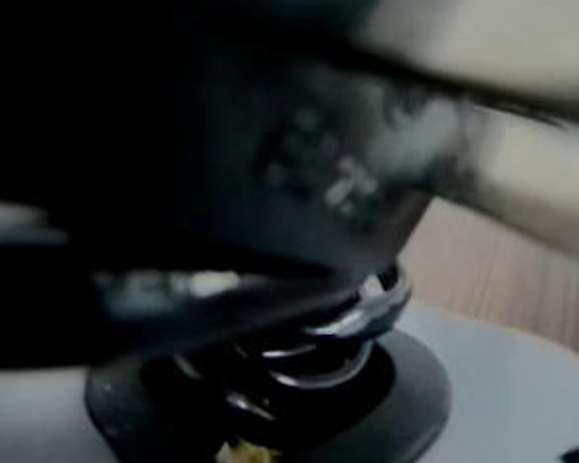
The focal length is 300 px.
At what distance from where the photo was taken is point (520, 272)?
8.65 inches

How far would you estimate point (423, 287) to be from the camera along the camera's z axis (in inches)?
9.44

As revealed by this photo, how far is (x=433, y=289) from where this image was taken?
0.774ft

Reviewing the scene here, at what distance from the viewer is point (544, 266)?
215 mm

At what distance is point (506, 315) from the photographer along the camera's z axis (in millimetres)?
199

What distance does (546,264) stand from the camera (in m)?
0.21

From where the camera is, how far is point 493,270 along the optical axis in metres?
0.23
